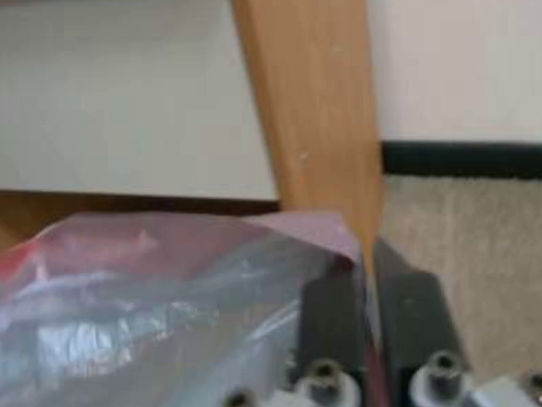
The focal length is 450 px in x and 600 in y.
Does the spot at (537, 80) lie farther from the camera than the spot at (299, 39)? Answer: Yes.
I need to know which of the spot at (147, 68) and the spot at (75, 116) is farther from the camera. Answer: The spot at (75, 116).
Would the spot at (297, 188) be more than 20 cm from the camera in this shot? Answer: Yes.
